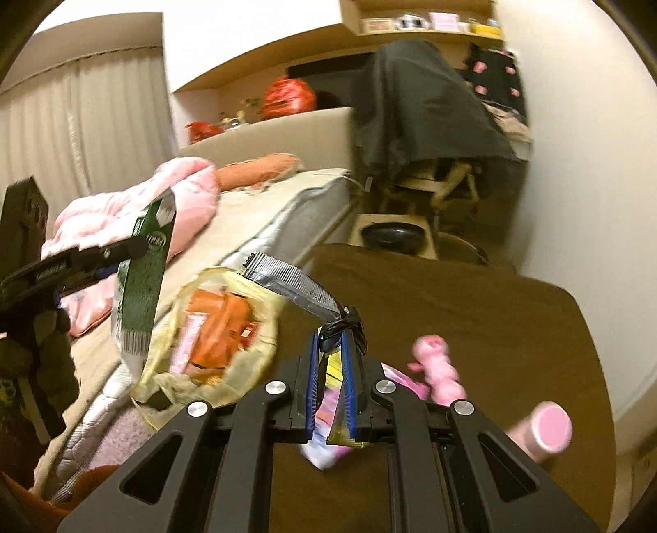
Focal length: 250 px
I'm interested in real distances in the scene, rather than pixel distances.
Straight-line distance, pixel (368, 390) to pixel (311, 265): 38.8 centimeters.
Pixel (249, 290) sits 38.3 centimeters from the camera.
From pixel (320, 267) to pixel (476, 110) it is 82.9 centimeters.
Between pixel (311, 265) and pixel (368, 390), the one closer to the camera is pixel (368, 390).
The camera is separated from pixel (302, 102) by 122.8 centimeters.
